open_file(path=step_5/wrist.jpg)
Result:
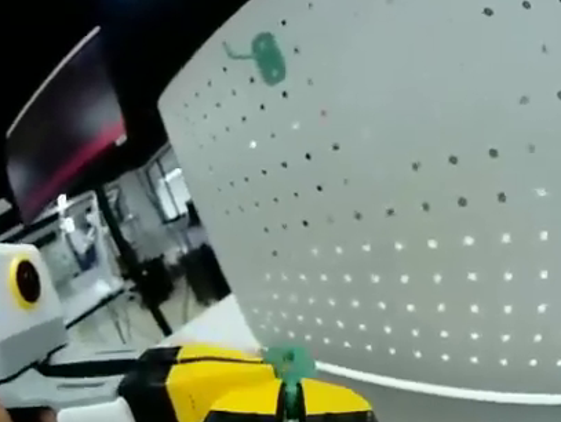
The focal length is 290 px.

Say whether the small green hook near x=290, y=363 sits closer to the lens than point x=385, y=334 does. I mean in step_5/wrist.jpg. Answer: yes
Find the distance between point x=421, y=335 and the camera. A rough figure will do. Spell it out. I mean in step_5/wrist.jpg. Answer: twenty centimetres
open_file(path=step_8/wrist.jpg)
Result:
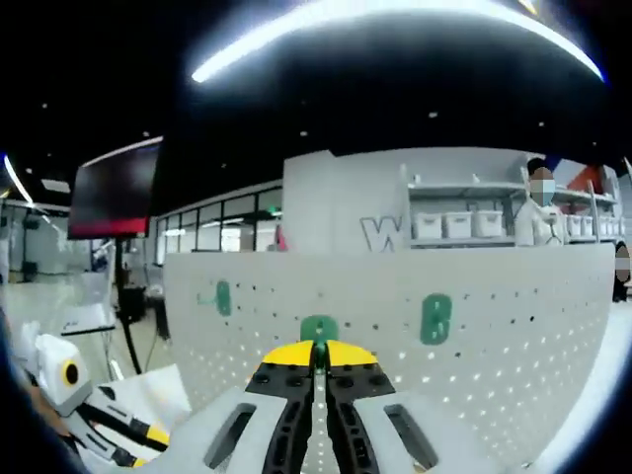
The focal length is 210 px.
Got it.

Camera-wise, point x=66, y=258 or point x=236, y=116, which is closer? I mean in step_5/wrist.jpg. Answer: point x=236, y=116
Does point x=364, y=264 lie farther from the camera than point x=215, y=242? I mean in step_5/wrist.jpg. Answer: no
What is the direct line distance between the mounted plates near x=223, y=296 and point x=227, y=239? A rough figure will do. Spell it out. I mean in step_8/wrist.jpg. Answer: three hundred ninety-five centimetres
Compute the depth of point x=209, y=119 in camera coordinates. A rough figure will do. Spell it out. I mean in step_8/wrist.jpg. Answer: two hundred nine centimetres
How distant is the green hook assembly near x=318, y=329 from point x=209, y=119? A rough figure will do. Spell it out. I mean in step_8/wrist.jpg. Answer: two hundred ninety-four centimetres
